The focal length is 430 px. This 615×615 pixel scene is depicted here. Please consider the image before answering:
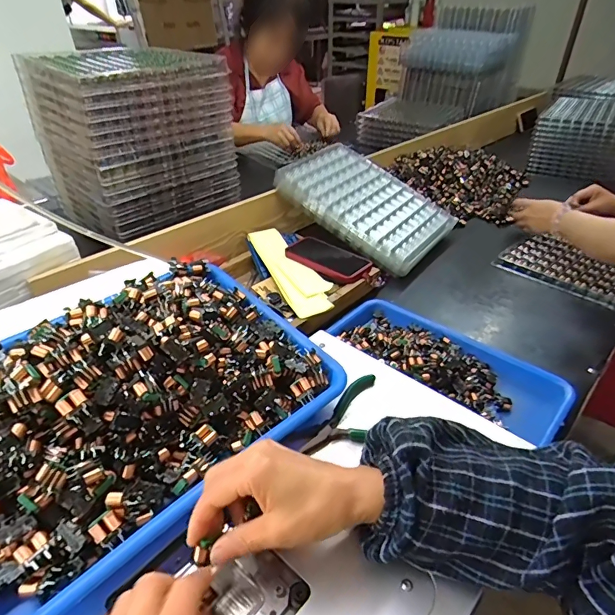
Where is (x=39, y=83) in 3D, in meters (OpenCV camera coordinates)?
(-0.500, -0.419, 0.798)

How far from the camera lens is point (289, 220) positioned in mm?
1020

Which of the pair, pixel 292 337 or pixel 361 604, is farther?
pixel 292 337

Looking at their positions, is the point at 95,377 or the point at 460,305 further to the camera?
the point at 460,305

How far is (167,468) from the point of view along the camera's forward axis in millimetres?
331

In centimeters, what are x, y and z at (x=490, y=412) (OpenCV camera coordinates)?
(23.8, 13.6, 55.6)

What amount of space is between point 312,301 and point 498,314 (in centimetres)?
32.8

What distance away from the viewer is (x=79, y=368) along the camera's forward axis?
0.319 m

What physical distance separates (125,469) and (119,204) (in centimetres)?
67.1

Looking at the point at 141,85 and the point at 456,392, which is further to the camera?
the point at 141,85

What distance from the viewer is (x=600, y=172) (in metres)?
1.292

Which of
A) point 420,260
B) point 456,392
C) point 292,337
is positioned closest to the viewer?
point 292,337

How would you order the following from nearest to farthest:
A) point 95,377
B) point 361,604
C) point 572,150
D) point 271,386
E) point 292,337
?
point 361,604 < point 95,377 < point 271,386 < point 292,337 < point 572,150

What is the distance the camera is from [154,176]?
0.878 m

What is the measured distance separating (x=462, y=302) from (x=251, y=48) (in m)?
1.188

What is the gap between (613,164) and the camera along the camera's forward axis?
1.269m

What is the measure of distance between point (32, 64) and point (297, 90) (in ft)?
3.562

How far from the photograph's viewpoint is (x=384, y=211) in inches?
36.20

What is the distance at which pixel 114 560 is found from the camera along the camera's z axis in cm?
28.2

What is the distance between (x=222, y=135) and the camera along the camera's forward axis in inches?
37.51

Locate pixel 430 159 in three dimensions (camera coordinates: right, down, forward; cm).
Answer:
(33.2, -39.9, 114.7)

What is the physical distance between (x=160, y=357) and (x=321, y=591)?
20.6cm

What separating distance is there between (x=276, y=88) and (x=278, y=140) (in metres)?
0.356
